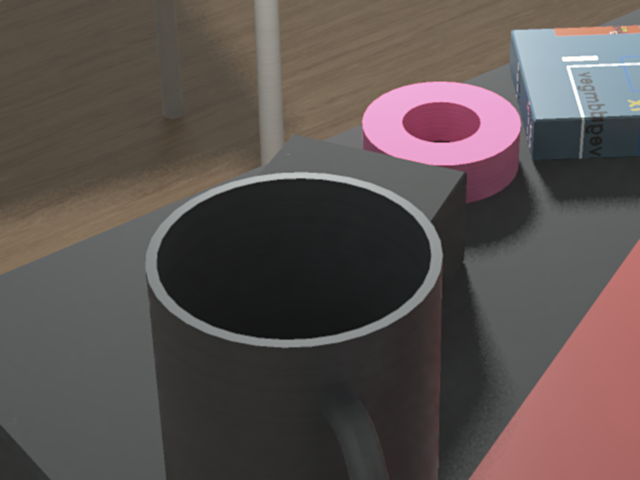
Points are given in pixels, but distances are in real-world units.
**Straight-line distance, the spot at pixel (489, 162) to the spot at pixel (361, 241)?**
18.6cm

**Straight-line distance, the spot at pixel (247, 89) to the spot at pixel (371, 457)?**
208.4cm

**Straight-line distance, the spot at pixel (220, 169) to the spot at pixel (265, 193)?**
183.1cm

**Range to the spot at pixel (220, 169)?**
235.4cm

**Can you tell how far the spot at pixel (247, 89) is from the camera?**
252.0cm

